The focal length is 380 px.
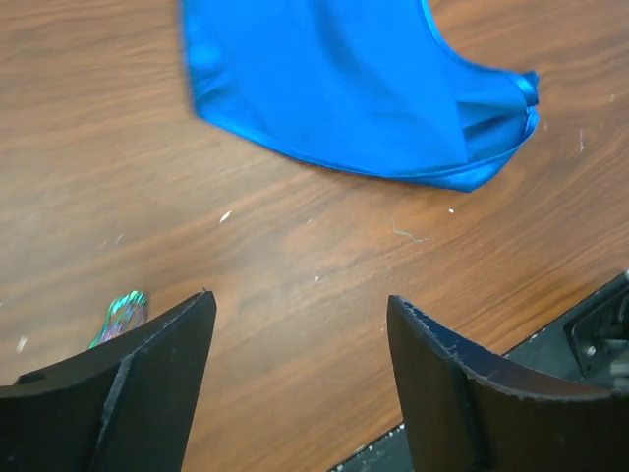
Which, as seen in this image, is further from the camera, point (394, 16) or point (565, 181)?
point (565, 181)

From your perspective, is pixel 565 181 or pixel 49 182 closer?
pixel 49 182

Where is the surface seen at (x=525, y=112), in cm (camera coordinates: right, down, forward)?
(18.9, -11.7, 35.1)

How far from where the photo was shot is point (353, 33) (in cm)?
32.6

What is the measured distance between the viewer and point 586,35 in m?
0.44

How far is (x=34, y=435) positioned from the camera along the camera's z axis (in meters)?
0.06

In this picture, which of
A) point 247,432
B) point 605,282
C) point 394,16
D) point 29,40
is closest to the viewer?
point 29,40

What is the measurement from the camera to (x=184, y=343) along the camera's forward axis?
0.377 ft

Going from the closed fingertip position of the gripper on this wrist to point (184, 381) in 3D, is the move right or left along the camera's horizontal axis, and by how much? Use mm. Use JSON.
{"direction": "left", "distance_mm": 33}

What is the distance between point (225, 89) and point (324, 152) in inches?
3.55

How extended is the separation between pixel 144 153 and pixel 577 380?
1.630 ft

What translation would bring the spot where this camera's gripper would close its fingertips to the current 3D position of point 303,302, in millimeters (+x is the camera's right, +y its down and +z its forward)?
(-6, 26, 161)

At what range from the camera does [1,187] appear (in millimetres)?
233

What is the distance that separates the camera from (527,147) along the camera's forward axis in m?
0.41

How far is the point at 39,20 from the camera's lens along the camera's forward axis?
0.791ft

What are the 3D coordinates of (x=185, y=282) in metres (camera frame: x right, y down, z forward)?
(-0.098, 0.031, 0.275)

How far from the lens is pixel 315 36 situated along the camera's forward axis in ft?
1.02

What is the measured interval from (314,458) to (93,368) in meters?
0.28

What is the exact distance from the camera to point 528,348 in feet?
1.33

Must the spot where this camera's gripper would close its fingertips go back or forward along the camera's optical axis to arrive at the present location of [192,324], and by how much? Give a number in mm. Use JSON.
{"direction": "back", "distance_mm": 26}

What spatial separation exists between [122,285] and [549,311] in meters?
0.42

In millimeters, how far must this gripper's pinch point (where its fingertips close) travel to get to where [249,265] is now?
152

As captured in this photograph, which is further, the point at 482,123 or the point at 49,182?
the point at 482,123

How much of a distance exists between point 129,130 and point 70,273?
0.10m

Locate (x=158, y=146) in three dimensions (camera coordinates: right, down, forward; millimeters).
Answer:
(-114, -65, 268)

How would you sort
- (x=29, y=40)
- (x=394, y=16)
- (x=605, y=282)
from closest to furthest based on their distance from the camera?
(x=29, y=40)
(x=394, y=16)
(x=605, y=282)

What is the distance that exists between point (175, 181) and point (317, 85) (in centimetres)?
13.9
